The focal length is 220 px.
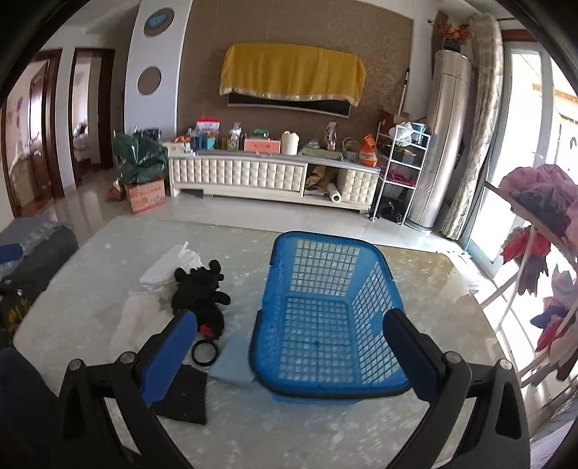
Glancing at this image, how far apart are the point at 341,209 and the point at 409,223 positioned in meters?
0.626

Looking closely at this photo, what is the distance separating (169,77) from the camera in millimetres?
1325

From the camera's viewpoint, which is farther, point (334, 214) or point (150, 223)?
point (334, 214)

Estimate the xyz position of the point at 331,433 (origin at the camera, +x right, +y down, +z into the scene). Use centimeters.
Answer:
(5.3, 25.3, 21.4)

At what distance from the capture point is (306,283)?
0.410 metres

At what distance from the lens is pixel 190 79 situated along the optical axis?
1.389 metres

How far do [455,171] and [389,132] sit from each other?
775mm

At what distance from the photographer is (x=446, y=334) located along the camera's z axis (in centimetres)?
36.0

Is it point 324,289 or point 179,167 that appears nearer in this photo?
point 324,289

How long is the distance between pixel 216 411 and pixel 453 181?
2196 millimetres

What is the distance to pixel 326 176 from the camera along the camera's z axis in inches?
72.49

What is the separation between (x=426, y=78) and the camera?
4.090ft

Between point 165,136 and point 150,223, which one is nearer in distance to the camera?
point 150,223

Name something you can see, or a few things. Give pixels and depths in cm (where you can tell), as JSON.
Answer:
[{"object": "black square cloth", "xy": [184, 393], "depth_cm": 22.4}, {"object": "blue plastic basket", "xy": [389, 283], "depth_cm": 29.2}, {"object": "black plush toy", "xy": [201, 292], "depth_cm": 34.1}, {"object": "black ring", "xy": [205, 352]}, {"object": "light blue cloth", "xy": [233, 361], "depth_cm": 28.9}]

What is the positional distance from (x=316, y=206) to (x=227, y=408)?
5.495 ft

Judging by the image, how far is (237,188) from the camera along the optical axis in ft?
5.397

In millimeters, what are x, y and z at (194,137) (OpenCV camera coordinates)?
(-747, -827, 1441)

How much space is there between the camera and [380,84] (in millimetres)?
1396
